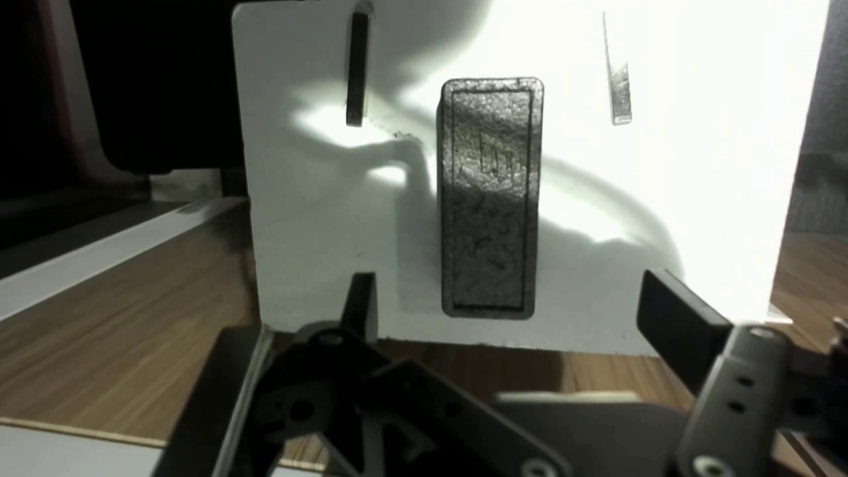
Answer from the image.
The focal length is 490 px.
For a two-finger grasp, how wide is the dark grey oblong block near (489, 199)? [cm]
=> 5.4
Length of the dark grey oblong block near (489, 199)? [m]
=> 0.132
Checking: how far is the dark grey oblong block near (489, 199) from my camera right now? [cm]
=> 26.4
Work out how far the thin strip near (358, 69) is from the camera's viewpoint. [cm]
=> 27.9
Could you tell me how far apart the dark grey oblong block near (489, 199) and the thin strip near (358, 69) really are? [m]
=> 0.107
